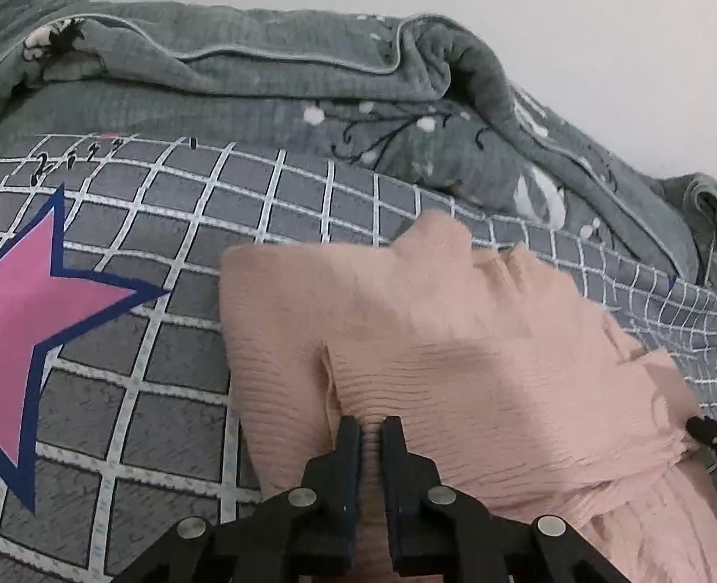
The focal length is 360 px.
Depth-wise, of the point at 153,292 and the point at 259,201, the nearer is the point at 153,292.
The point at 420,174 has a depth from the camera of 339 mm.
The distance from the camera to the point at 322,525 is 64 mm.
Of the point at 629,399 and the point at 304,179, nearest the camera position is the point at 629,399.
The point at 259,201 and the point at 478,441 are 195 mm apart.
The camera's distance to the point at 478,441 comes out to 116 mm.
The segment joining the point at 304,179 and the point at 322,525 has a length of 243 mm.
